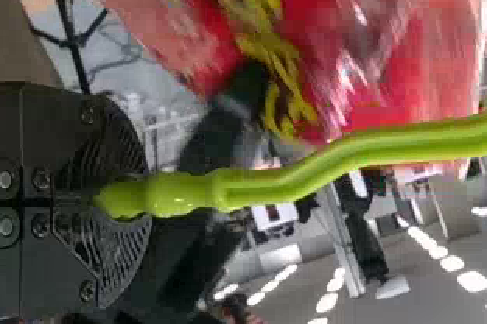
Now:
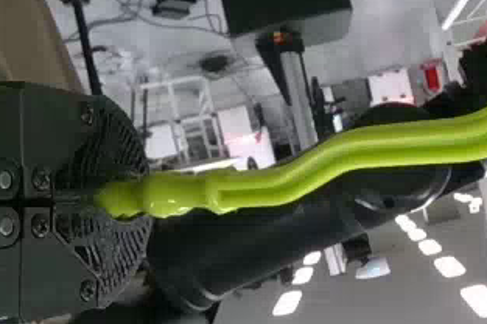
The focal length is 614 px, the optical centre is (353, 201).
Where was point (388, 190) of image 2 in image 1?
moved
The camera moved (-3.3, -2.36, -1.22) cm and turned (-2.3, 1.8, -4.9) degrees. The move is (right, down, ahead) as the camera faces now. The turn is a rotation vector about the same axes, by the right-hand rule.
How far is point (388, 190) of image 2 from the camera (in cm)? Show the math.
In image 1: it moved, so can't triangulate
Depth ≈ 38.8 cm
